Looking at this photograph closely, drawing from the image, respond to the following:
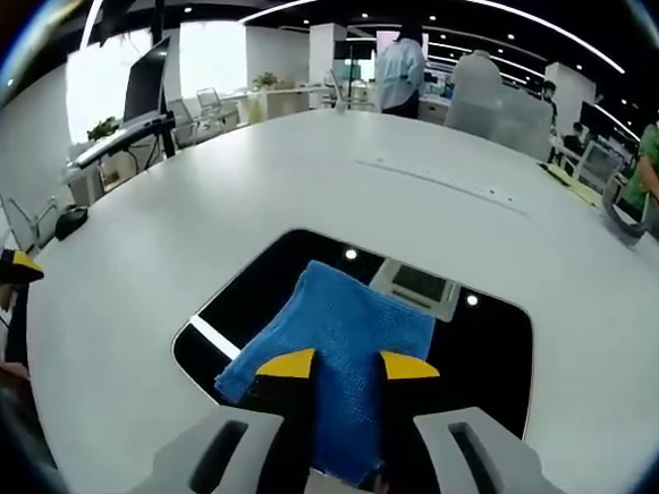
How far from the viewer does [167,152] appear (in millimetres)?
642

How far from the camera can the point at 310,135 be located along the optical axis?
0.550m

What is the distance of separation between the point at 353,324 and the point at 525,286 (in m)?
0.188

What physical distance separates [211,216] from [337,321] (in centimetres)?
21.5

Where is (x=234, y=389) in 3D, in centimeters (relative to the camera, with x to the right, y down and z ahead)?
(-5.2, 7.7, 10.6)

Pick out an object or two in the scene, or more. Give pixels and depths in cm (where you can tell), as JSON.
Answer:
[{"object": "blue cleaning cloth", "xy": [337, 335], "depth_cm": 12.2}, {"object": "monitor", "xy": [146, 78]}, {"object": "big white oval table", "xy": [300, 175], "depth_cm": 34.9}, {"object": "flat rectangular mirror", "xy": [256, 280]}]

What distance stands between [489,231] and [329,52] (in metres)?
6.808

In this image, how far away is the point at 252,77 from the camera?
175.74 inches

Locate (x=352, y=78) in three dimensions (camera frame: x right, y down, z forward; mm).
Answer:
(375, -2869, 3325)

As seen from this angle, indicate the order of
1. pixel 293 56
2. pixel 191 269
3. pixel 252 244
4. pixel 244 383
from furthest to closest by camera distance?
pixel 293 56
pixel 252 244
pixel 191 269
pixel 244 383

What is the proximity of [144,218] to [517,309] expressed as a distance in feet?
1.497

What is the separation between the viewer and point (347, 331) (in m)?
0.123

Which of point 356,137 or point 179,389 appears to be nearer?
point 179,389

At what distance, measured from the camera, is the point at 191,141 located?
2.388 metres

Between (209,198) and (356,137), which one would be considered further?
(356,137)

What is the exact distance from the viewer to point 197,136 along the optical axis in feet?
8.962

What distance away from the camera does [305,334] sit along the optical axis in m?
0.125

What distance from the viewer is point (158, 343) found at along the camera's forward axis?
13.5 centimetres
